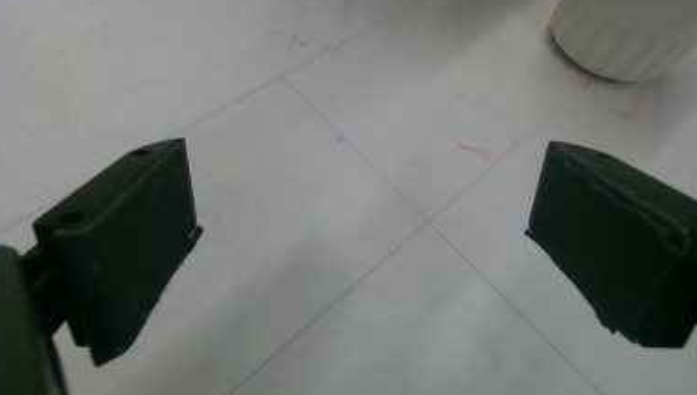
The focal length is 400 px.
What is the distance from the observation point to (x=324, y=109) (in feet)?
0.572

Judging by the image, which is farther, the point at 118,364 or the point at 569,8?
the point at 569,8

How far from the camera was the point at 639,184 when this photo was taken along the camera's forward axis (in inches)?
2.89

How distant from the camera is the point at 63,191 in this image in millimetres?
142

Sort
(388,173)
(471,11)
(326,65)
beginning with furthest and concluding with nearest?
(471,11) → (326,65) → (388,173)

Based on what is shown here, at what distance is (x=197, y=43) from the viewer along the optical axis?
185 mm

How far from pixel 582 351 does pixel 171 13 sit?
22.6 centimetres

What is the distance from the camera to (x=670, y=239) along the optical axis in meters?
0.063

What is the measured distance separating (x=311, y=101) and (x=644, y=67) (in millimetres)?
153

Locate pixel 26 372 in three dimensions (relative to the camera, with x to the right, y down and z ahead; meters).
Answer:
(-0.036, 0.019, 0.043)

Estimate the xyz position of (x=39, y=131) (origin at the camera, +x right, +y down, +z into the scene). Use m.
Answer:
(-0.122, -0.026, 0.153)

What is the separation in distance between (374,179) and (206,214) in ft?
0.215

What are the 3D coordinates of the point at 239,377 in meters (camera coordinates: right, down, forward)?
(-0.033, 0.055, 0.121)

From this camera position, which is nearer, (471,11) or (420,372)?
(420,372)

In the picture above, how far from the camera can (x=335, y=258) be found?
143 mm

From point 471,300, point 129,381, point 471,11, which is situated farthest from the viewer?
point 471,11

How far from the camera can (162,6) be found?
0.194m

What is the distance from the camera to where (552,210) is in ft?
0.294

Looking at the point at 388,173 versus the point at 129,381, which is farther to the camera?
the point at 388,173

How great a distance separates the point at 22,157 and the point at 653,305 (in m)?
0.194

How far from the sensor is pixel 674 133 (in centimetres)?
19.0

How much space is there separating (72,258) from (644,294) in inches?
3.65

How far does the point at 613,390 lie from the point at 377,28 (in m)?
0.180
